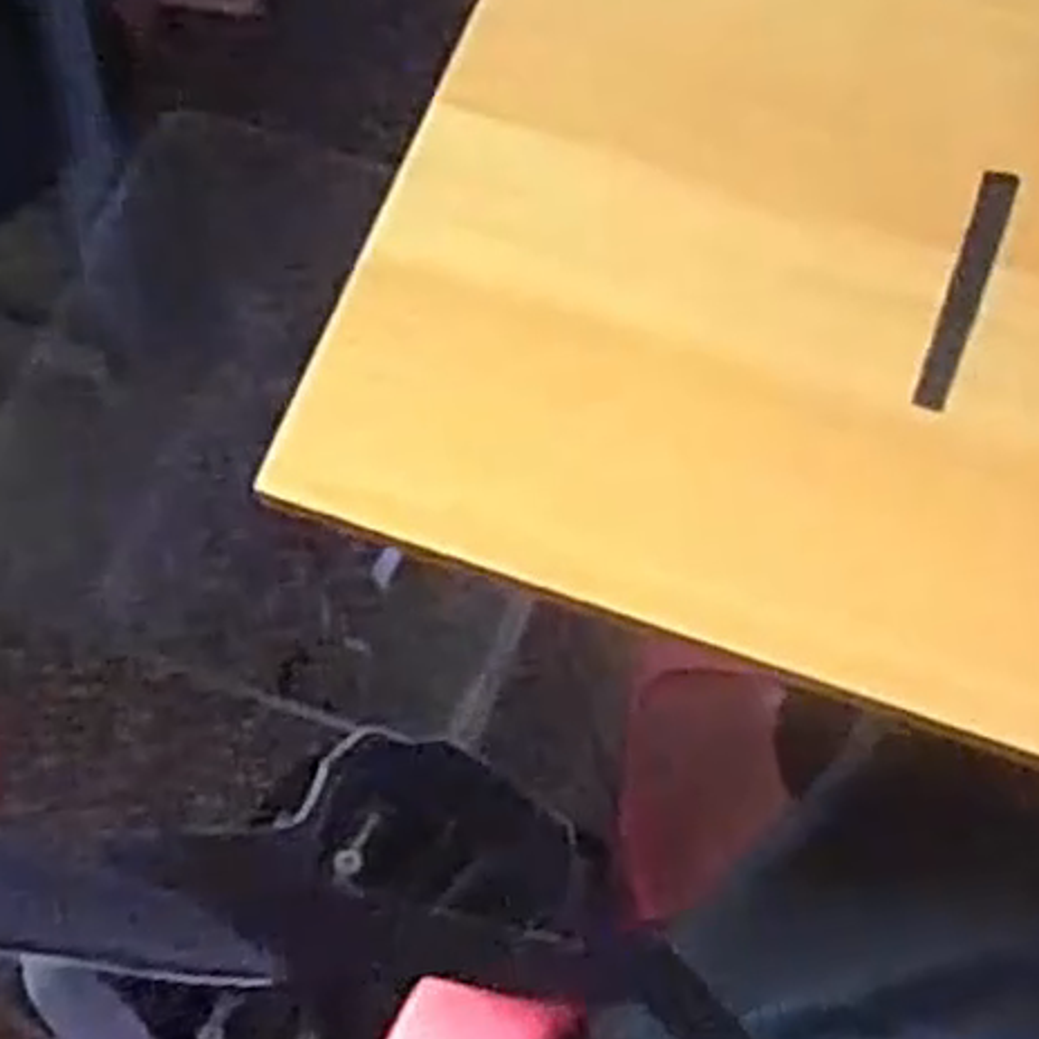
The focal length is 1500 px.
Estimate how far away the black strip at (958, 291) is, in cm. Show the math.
Edges: (1004, 171), (928, 411)
True span ≈ 6.5 cm
Span in the image = √((1004 - 928)² + (411 - 171)²) = 252 px
Distance from the camera = focal length · true span / span in the image = 1500 · 6.5 / 252 = 38.7 cm
